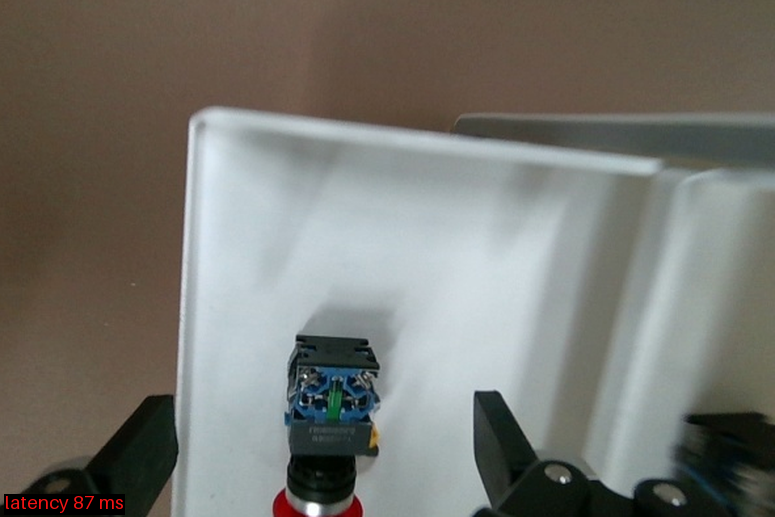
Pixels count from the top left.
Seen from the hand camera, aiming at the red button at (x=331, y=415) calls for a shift down.
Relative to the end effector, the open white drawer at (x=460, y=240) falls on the right.
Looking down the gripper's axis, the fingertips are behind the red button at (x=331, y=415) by 39 millimeters.
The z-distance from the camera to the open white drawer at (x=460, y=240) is 228 millimeters.
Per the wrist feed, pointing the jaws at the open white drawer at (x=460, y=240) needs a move up.
